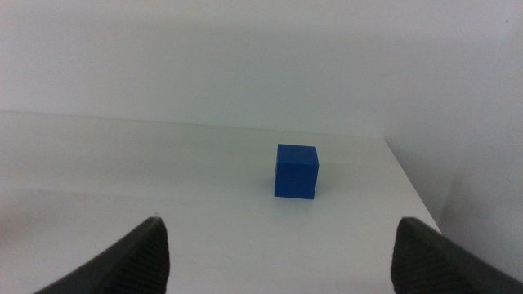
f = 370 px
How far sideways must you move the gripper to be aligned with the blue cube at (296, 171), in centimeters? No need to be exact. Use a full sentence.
The side-to-side move that centers the gripper on the blue cube at (296, 171) is 3 cm to the right.
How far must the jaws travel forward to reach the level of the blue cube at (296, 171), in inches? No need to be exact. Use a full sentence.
The axial distance from the jaws to the blue cube at (296, 171) is 12 in.
